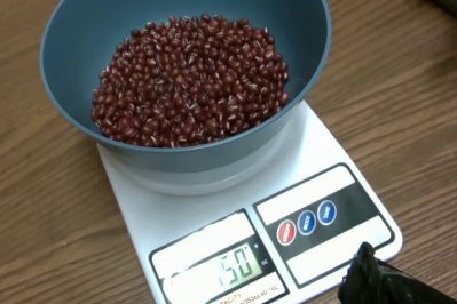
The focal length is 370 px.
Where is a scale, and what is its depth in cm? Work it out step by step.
Location: (324, 152)
Endpoints: (136, 252), (356, 168)
Apparent span = sqrt((356 - 136)^2 + (252 - 168)^2) = 235 px
Actual span: about 15.2 cm
Distance from the camera = focal length * actual span / apparent span = 370 * 15.2 / 235 = 23.9 cm
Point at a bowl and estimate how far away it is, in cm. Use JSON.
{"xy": [186, 158], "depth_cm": 18.6}
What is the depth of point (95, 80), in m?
0.268
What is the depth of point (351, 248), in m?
0.221
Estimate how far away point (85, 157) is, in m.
0.299
